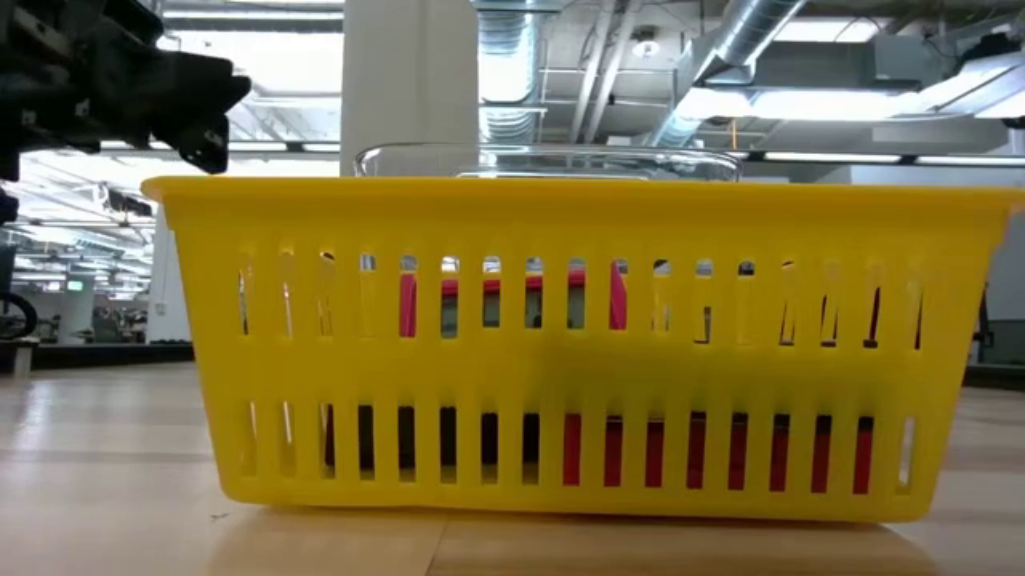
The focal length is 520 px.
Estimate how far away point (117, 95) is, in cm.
34.3
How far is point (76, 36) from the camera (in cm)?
34.2
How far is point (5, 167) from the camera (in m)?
0.401
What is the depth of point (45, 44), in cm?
31.6
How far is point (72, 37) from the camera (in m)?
0.361
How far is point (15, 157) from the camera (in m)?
0.408
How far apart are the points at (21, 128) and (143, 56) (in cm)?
11.1
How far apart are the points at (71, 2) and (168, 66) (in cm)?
9.8
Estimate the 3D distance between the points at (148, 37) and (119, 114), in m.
0.073
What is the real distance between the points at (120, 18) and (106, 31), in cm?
6.2
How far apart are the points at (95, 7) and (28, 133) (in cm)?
10.3
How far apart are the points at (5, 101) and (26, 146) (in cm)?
3.6
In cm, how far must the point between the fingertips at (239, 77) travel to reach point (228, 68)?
1.3
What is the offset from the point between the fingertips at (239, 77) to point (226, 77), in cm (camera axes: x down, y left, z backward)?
0.5, 0.3, 1.2
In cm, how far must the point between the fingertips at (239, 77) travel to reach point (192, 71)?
2.8
